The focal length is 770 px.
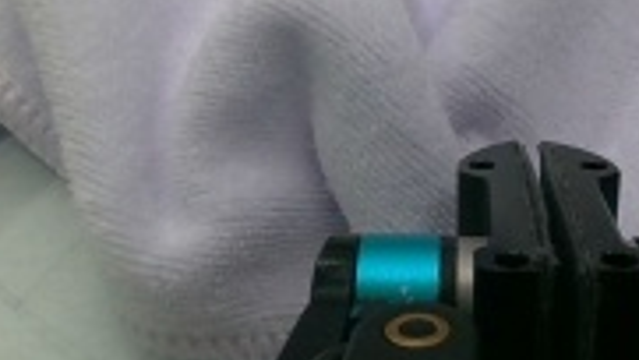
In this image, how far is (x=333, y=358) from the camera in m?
0.075

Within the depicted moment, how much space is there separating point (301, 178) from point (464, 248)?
3.4cm

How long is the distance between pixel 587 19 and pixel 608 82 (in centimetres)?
1.2

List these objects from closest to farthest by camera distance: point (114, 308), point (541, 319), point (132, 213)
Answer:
1. point (541, 319)
2. point (132, 213)
3. point (114, 308)

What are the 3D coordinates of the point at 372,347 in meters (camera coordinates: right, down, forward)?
(0.005, 0.015, 0.069)

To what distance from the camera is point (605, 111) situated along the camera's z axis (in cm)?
12.6

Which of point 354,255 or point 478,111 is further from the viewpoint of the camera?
point 478,111

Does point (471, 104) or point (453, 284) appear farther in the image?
point (471, 104)

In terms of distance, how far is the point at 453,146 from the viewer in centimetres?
11.3

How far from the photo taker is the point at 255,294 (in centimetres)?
10.3

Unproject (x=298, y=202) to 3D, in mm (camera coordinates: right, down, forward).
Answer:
(-2, 3, 109)

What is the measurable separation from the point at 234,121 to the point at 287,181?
0.037 ft

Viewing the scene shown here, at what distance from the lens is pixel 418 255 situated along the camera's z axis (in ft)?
0.278

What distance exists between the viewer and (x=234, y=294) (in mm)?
102

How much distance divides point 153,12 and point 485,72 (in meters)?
0.054

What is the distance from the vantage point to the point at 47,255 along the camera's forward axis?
0.137 meters

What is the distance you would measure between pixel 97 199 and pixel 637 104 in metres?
0.087

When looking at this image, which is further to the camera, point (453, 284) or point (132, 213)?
point (132, 213)

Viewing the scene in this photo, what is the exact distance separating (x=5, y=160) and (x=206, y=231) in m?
0.061

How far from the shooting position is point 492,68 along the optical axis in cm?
12.1

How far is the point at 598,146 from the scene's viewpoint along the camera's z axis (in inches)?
4.81

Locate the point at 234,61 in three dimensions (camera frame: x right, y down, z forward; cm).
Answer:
(-1.1, -1.7, 11.1)

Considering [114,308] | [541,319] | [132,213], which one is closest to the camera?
[541,319]
